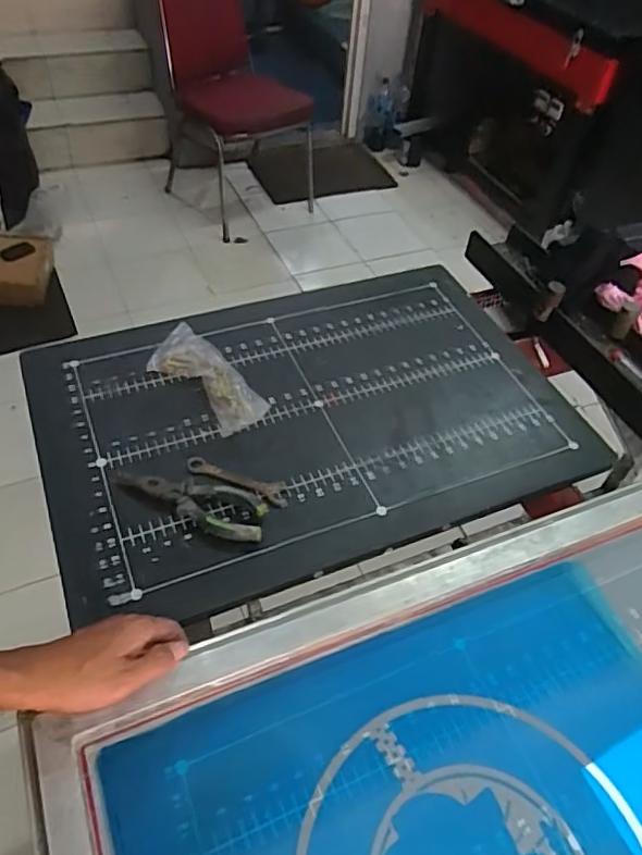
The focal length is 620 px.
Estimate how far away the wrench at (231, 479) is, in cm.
64.0
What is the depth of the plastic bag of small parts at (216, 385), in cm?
72.5
